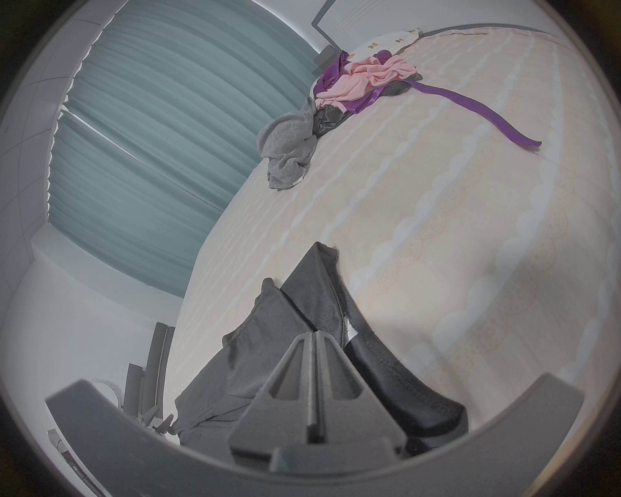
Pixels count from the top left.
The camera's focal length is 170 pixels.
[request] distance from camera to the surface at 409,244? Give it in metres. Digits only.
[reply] 0.119
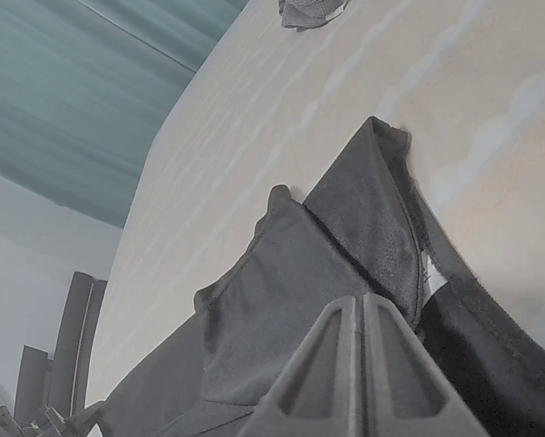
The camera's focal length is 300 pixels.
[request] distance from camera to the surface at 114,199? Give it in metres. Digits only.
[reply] 2.485
